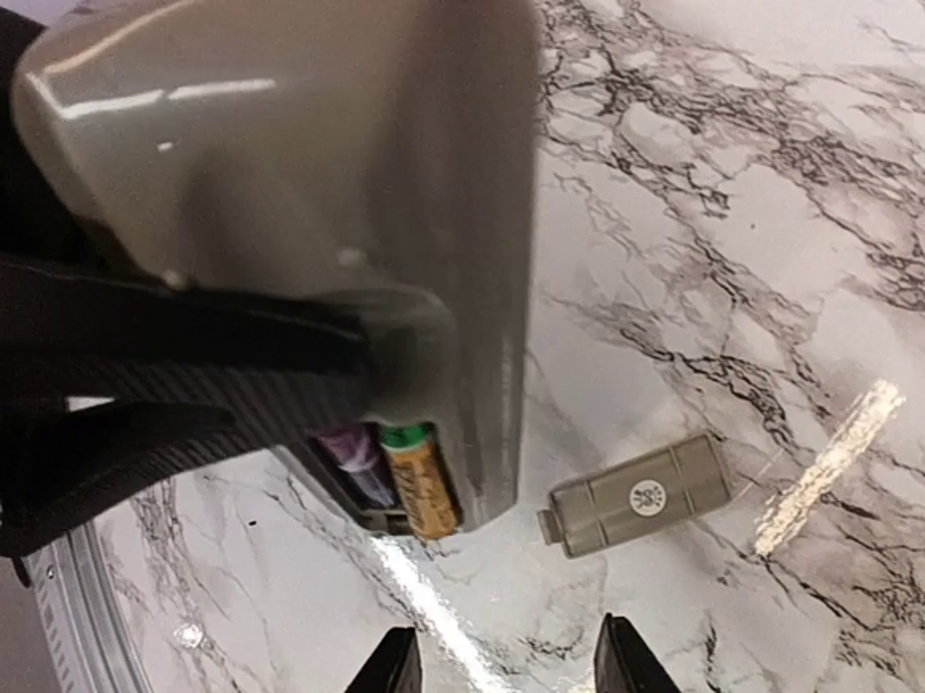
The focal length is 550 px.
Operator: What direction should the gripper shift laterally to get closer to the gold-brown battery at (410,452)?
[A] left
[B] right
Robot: [A]
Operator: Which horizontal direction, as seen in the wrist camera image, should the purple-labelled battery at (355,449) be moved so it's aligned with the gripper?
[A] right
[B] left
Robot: [A]
